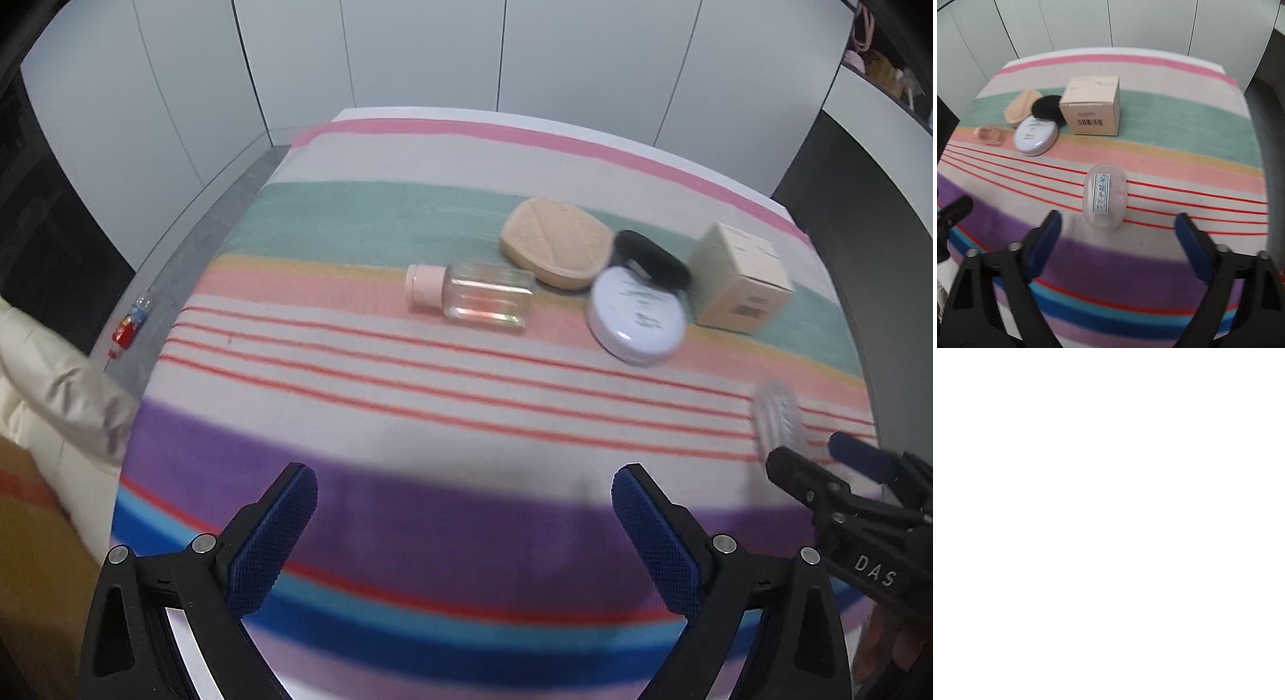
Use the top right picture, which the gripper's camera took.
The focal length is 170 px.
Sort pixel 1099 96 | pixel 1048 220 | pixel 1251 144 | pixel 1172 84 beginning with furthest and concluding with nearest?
1. pixel 1172 84
2. pixel 1251 144
3. pixel 1099 96
4. pixel 1048 220

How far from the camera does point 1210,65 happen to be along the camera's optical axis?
229mm

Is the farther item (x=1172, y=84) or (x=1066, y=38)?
(x=1066, y=38)

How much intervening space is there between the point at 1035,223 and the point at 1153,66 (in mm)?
284

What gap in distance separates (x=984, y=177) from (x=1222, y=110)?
0.343 metres

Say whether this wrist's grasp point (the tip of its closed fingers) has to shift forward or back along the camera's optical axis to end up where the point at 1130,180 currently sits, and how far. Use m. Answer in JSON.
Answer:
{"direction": "forward", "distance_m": 0.026}

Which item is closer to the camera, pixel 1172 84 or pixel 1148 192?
pixel 1148 192

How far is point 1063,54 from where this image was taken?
0.280 m

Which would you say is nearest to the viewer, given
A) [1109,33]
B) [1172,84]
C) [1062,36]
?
[1172,84]

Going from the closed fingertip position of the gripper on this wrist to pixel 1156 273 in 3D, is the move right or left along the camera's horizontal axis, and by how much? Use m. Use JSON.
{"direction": "right", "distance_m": 0.033}

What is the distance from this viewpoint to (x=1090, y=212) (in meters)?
0.138

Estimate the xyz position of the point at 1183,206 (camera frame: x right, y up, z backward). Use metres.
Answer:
(0.068, -0.030, -0.141)

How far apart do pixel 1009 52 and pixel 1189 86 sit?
4.973ft

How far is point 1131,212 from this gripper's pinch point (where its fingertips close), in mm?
19

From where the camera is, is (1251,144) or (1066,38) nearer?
(1251,144)

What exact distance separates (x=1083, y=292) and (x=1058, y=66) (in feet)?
1.149

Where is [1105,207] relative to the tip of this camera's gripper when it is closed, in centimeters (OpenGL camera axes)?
(-1.0, 0.5, -0.6)

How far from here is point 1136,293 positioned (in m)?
0.115

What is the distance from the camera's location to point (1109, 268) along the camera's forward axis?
0.127 metres

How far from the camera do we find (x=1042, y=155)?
17.8 cm

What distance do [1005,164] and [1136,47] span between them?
39.57 inches

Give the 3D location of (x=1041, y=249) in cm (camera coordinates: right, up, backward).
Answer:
(-3.8, -4.2, -7.8)

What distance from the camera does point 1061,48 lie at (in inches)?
35.46

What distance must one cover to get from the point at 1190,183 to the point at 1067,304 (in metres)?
0.168

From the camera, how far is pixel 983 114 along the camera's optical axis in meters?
0.234

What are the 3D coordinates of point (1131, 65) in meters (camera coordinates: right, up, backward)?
(0.032, 0.185, -0.235)

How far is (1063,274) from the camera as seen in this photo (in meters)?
0.127
